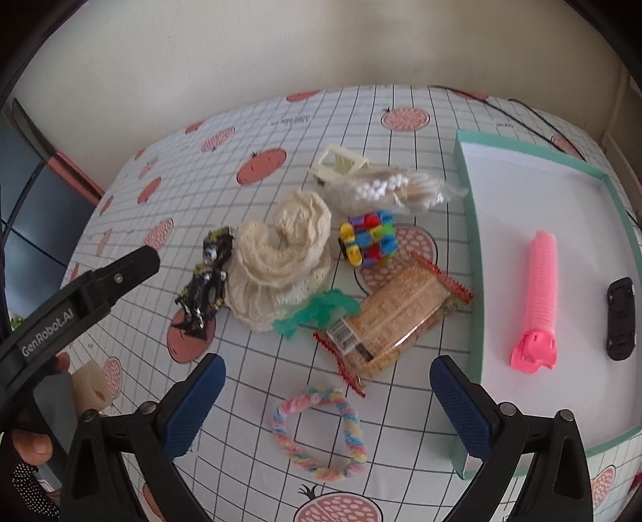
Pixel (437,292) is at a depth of 146 millimeters.
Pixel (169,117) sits 491 millimeters from the camera.
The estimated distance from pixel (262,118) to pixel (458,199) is 348 millimeters.
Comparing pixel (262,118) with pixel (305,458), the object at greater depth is pixel (262,118).
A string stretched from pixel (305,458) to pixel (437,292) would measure 143 millimeters.
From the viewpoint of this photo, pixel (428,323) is 149 millimeters away.
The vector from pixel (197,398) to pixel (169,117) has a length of 785 millimeters.
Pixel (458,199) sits 192 millimeters from the camera.
